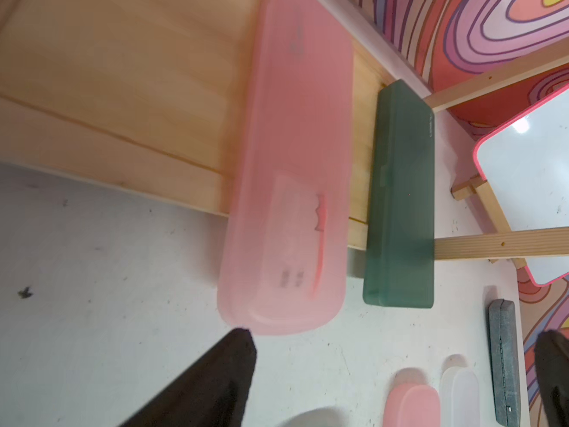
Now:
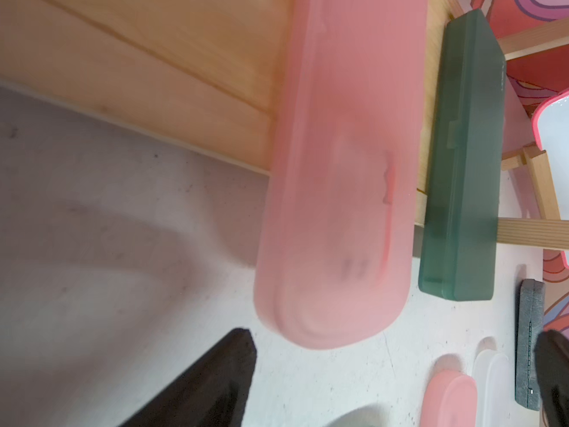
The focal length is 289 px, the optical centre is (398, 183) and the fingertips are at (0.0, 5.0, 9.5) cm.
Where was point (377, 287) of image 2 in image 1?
[313, 293]
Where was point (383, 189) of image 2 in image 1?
[315, 220]
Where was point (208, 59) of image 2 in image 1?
[186, 146]
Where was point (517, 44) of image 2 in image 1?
[441, 98]
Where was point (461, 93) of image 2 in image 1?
[389, 143]
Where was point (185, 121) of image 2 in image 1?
[170, 186]
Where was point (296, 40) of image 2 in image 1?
[245, 126]
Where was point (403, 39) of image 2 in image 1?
[330, 112]
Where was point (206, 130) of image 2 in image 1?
[184, 190]
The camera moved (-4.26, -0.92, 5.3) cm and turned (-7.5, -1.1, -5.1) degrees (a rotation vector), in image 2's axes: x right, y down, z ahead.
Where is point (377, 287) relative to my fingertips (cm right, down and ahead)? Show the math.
Same point in image 1: (313, 293)
Lens distortion: small
With the camera's turn undone = (313, 293) rotated by (7.5, 1.1, 5.1) degrees = (315, 244)
Shift in x = 315 - 377 = -62 px
Pixels from centre = 315 - 398 = -83 px
Depth = (focal length * move right - pixels from centre * move ahead) / shift = (289 * (-4.26) - (-83) * 5.3) / (-62) = (-1231.14 - (-439.9)) / (-62) = -791.24 / (-62) = 12.8 cm
Right of the camera ~ -0.9 cm
Down from the camera ~ 4.3 cm
From the fingertips = (right, down, depth) - fingertips = (-0.9, 4.3, 12.8) - (0.0, 5.0, 9.5) = (-0.9, -0.7, 3.3) cm
Between the fingers? no
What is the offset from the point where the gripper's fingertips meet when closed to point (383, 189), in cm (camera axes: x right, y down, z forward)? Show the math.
Same point in image 1: (315, 220)
Lens distortion: small
With the camera's turn undone = (315, 220) rotated by (7.5, 1.1, 5.1) degrees = (320, 175)
Shift in x = 320 - 383 = -63 px
Pixels from centre = 320 - 398 = -78 px
Depth = (focal length * move right - pixels from centre * move ahead) / shift = (289 * (-4.26) - (-78) * 5.3) / (-63) = (-1231.14 - (-413.4)) / (-63) = -817.74 / (-63) = 13.0 cm
Right of the camera = (x - centre x) * depth / focal length = (383 - 398) * 13.0 / 289 = -0.7 cm
Down from the camera = (y - centre y) * depth / focal length = (189 - 183) * 13.0 / 289 = 0.3 cm
From the fingertips = (right, down, depth) - fingertips = (-0.7, 0.3, 13.0) - (0.0, 5.0, 9.5) = (-0.7, -4.7, 3.5) cm
Between the fingers? no
